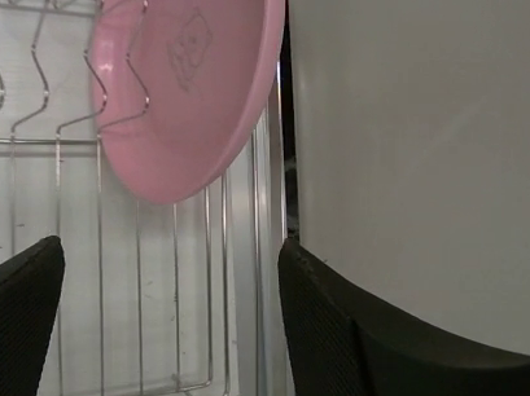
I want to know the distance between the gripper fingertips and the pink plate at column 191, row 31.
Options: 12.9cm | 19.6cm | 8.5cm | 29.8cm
19.6cm
